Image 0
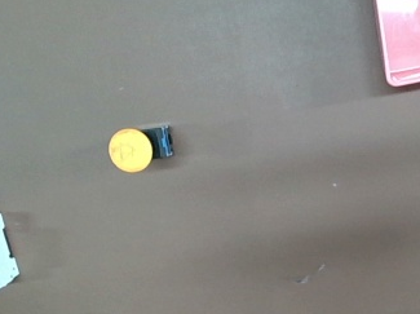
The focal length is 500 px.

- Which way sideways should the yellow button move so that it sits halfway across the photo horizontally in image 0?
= right
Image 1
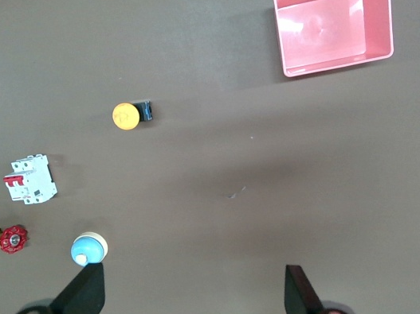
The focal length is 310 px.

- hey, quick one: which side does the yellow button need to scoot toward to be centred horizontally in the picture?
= right
